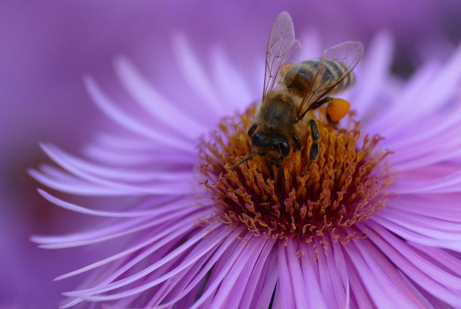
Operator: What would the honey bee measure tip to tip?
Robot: 0.012 meters
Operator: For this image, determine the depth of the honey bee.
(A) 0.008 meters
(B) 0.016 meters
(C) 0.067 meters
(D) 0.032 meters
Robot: C
